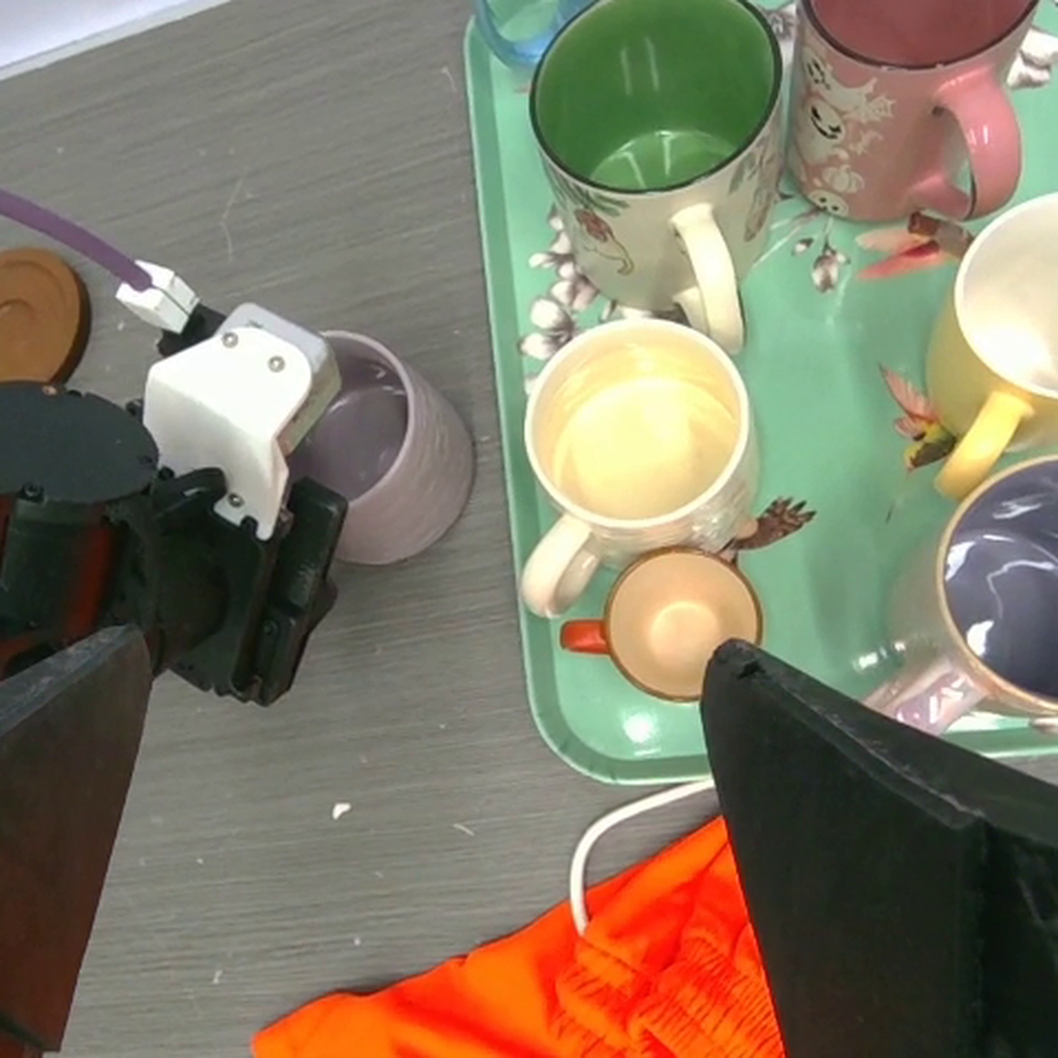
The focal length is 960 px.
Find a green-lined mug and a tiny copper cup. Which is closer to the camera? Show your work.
Green-lined mug: at (653, 104), depth ≈ 45.8 cm
Tiny copper cup: at (679, 605), depth ≈ 40.4 cm
Comparison: 40.4 < 45.8
Answer: tiny copper cup
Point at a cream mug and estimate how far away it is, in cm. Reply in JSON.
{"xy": [640, 428], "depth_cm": 47.0}
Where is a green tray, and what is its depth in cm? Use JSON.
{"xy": [836, 320], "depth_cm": 45.8}
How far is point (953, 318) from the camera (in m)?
0.349
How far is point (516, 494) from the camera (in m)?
0.479
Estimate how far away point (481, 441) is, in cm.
50.2
